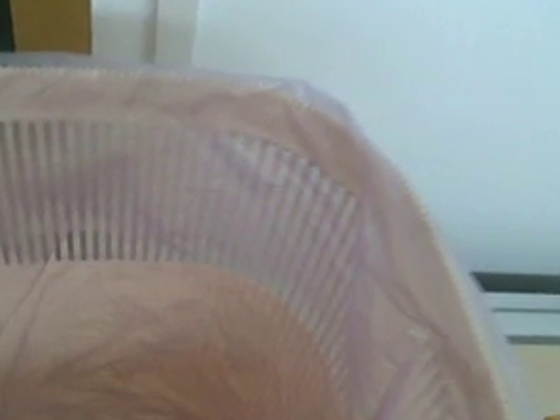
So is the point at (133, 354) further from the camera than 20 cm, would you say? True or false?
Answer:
true
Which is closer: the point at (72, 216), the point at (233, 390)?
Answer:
I'd say the point at (72, 216).
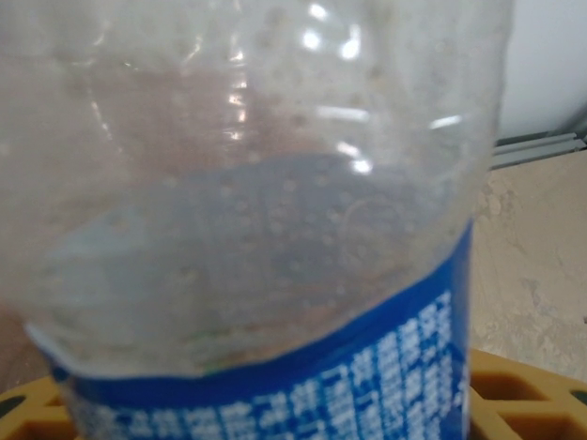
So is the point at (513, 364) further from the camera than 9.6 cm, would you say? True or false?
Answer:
false
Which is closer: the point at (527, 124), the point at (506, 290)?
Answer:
I'd say the point at (506, 290).
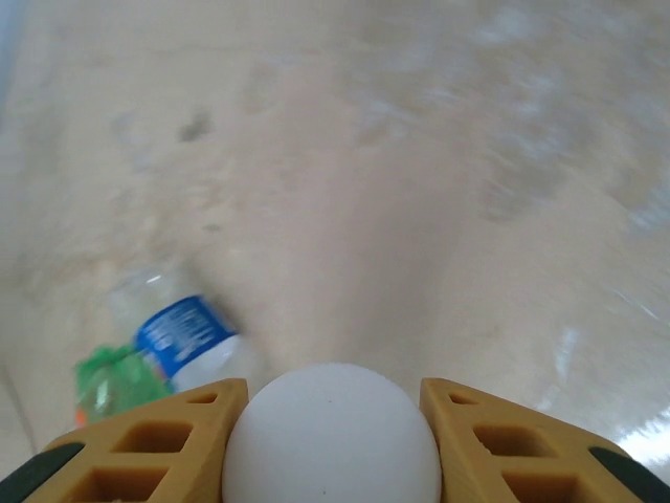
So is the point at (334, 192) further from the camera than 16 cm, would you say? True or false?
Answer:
true
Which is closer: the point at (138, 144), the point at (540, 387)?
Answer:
I'd say the point at (540, 387).
